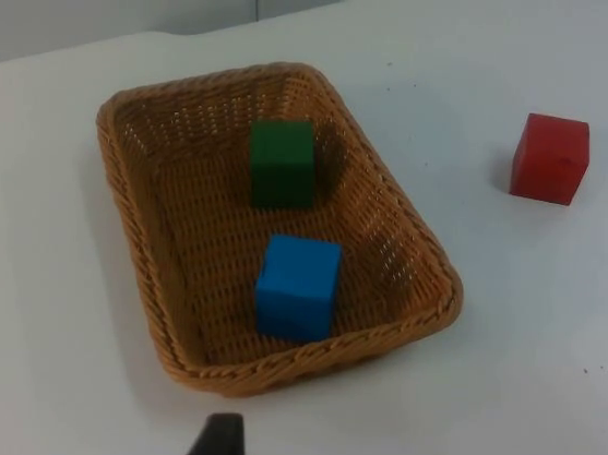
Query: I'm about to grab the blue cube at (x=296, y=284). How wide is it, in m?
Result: Something like 0.050 m.
